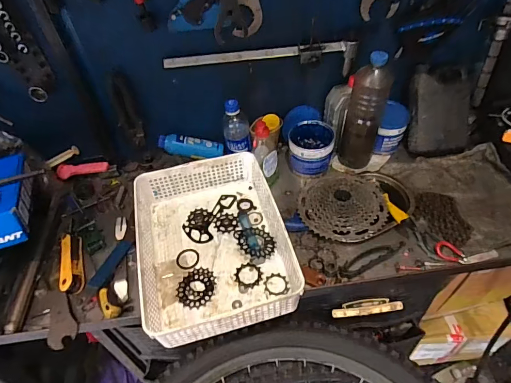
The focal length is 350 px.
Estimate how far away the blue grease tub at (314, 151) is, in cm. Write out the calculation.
Edges: (311, 120), (311, 176)
Real span: about 13.0 cm
Span in pixels = 176 - 120 = 56 px
Distance = focal length * real span / span in pixels = 350 * 13.0 / 56 = 81.2 cm
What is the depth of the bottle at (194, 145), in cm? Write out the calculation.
Edges: (157, 141), (224, 153)
Real span: about 16.1 cm
Span in pixels = sqrt((224 - 157)^2 + (153 - 141)^2) = 68 px
Distance = focal length * real span / span in pixels = 350 * 16.1 / 68 = 82.9 cm
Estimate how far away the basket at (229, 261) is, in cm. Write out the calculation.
Edges: (184, 163), (231, 331)
Real span: about 31.9 cm
Span in pixels = sqrt((231 - 184)^2 + (331 - 163)^2) = 174 px
Distance = focal length * real span / span in pixels = 350 * 31.9 / 174 = 64.2 cm
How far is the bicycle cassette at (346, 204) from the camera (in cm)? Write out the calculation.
Edges: (297, 208), (387, 208)
Real span: about 18.5 cm
Span in pixels = 387 - 297 = 90 px
Distance = focal length * real span / span in pixels = 350 * 18.5 / 90 = 71.9 cm
